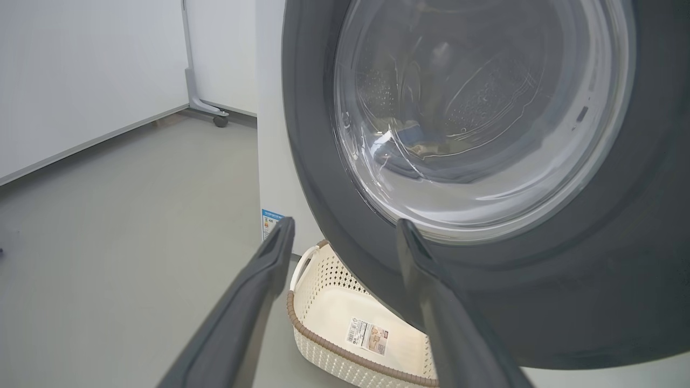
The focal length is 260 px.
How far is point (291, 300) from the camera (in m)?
0.410
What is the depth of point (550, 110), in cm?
35.3
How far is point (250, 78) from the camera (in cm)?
106.7
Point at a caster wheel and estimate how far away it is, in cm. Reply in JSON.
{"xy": [219, 120], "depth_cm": 117.9}
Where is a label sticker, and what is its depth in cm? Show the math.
Location: (367, 335)
Endpoints: (348, 329), (386, 343)
Apparent size = √((386 − 348)² + (343 − 329)²) = 40 px
True size ≈ 7.9 cm
Depth = focal length × true size / apparent size = 260 × 7.9 / 40 = 51.4 cm
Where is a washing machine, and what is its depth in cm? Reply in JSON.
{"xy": [475, 117], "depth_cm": 39.7}
